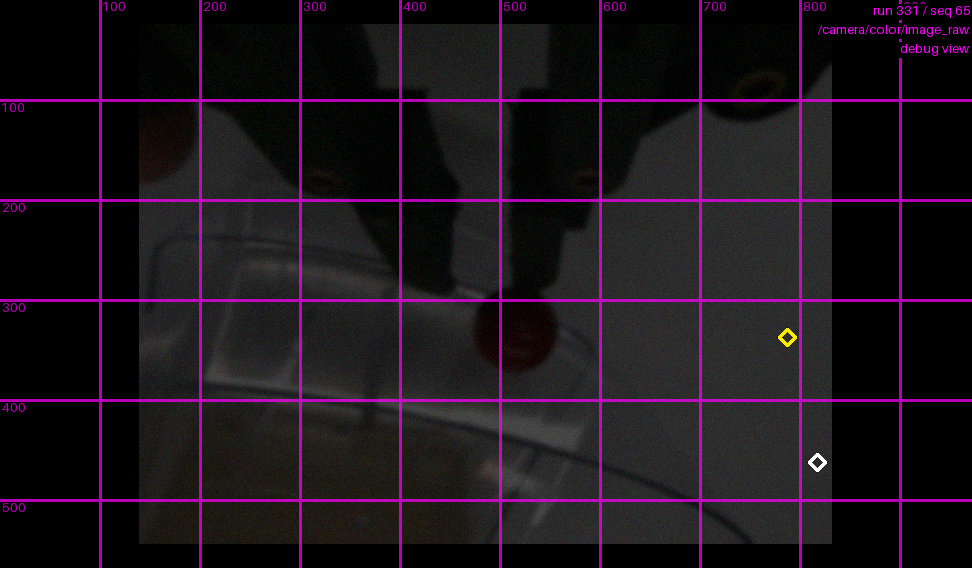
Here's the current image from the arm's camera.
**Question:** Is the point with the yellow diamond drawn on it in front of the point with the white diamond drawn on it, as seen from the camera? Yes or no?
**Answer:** Yes

